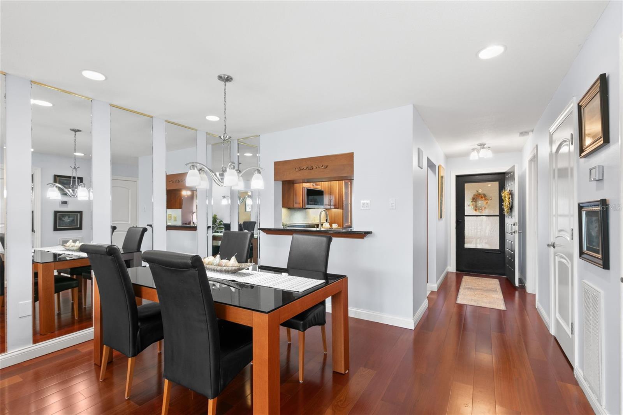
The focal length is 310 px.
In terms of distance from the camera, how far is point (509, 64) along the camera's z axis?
2422 mm

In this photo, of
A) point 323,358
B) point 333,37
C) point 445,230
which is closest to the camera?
point 333,37

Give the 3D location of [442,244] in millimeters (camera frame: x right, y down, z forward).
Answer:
(2349, 669, 5566)

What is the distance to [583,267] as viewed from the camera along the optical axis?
213 centimetres

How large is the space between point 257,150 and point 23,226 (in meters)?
2.74

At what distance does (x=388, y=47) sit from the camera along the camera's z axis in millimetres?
2176

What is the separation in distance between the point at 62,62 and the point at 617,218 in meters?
3.76

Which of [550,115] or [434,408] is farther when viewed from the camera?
[550,115]

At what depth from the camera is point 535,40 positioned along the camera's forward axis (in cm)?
208

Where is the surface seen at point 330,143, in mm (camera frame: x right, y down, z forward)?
(243, -803, 3904)

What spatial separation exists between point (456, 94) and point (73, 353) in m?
4.28

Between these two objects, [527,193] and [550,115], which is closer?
[550,115]

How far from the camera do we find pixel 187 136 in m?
4.28

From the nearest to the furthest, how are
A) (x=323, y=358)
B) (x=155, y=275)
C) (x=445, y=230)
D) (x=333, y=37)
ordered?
(x=155, y=275) → (x=333, y=37) → (x=323, y=358) → (x=445, y=230)

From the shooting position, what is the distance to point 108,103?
3.28 metres

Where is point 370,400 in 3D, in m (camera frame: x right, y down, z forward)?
(0.38, 1.26, 2.02)

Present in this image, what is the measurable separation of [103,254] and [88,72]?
5.19ft

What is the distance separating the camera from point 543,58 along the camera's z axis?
2.35 m

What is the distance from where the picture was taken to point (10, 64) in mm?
2395

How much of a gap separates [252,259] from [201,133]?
195cm

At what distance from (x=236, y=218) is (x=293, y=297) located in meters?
3.05

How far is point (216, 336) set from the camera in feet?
5.25
